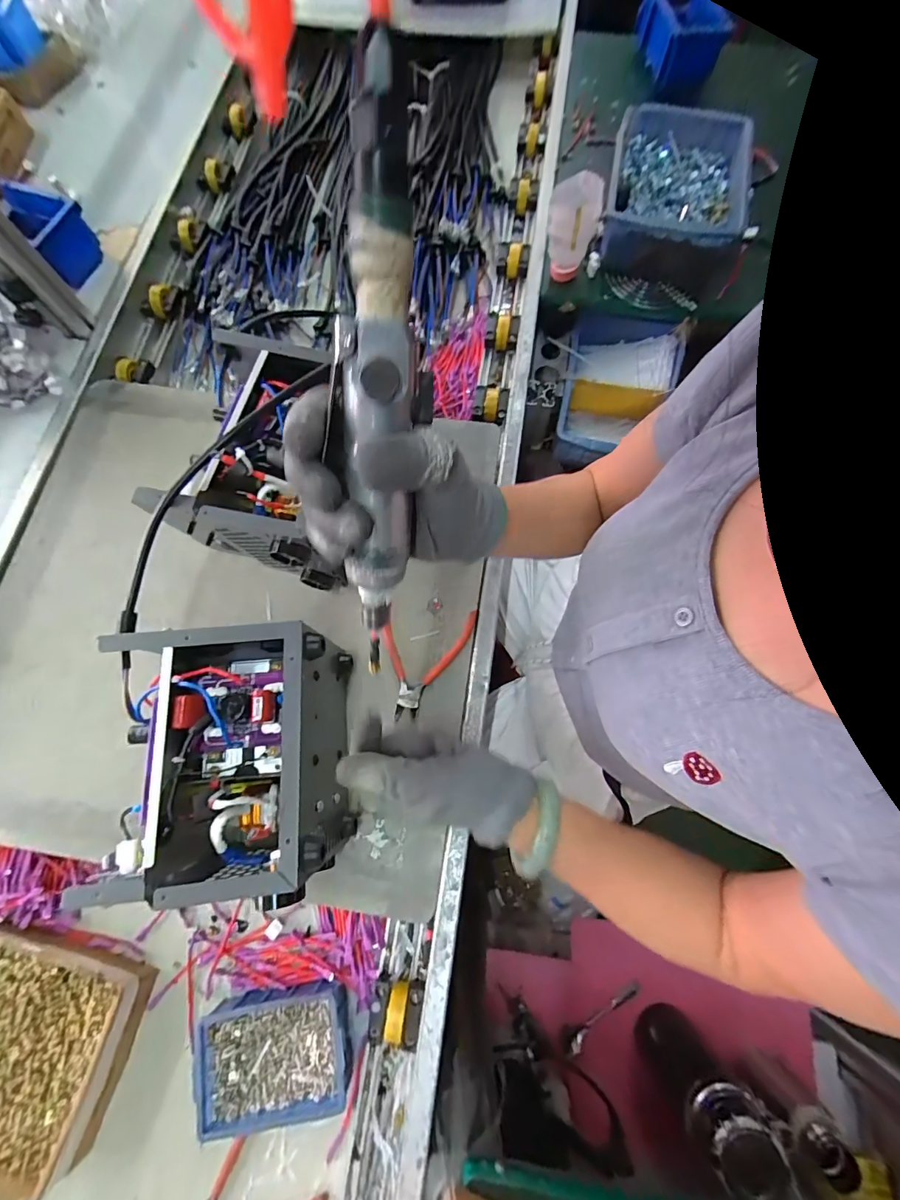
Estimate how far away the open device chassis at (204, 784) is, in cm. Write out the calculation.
Endpoints: (65, 908), (351, 656)
Real size ≈ 36.4 cm
Size in the image = √((351 - 65)² + (908 - 656)²) = 381 px
Focal length ≈ 440 px
Distance from the camera = focal length × real size / size in the image = 440 × 36.4 / 381 = 42.0 cm
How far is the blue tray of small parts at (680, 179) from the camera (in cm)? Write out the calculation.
Endpoints: (613, 170), (751, 170)
Real size ≈ 20.2 cm
Size in the image = 751 - 613 = 138 px
Distance from the camera = focal length × real size / size in the image = 440 × 20.2 / 138 = 64.4 cm
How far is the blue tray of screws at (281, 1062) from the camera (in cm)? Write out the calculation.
Endpoints: (271, 990), (271, 1129)
Real size ≈ 14.5 cm
Size in the image = 1129 - 990 = 139 px
Distance from the camera = focal length × real size / size in the image = 440 × 14.5 / 139 = 45.9 cm
